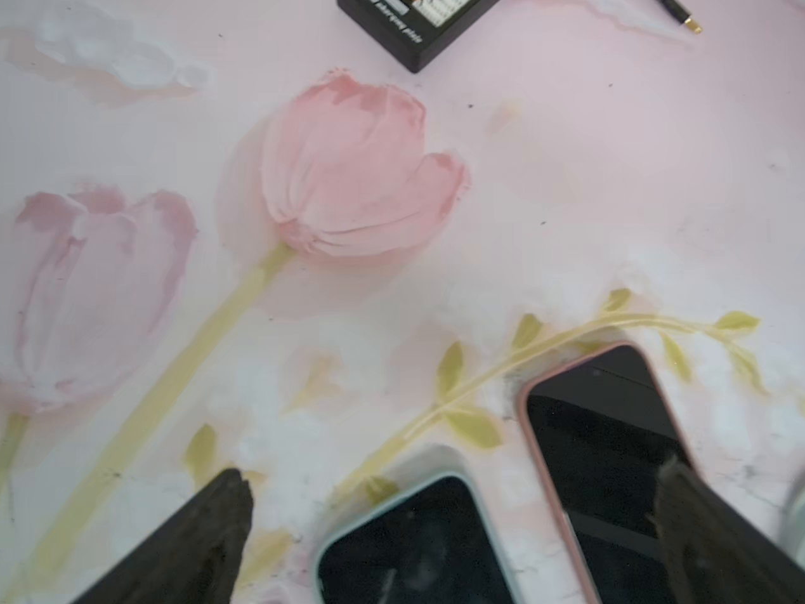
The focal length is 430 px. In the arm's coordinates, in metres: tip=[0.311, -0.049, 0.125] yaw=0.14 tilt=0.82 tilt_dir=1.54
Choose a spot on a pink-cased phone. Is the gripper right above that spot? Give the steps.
Pink-cased phone: at (522, 400)
Where the gripper would land: (410, 448)
Gap right in the picture ≈ 0.054 m
Gap up in the picture ≈ 0.020 m
Picture right, in the arm's axes = (cos(yaw), sin(yaw)) = (cos(0.14), sin(0.14)) = (0.990, 0.140)
Picture up, in the arm's axes = (-sin(yaw), cos(yaw)) = (-0.140, 0.990)
Move = gap right · picture right + gap up · picture up = 0.054 · (0.990, 0.140) + 0.020 · (-0.140, 0.990) = (0.051, 0.027) m
Target = tip + move = (0.311, -0.049) + (0.051, 0.027) = (0.362, -0.022) m
Length of the move = √(0.051² + 0.027²) = 0.058 m
Lined up (within 0.02 m)? 0.058 ≥ 0.02, so no
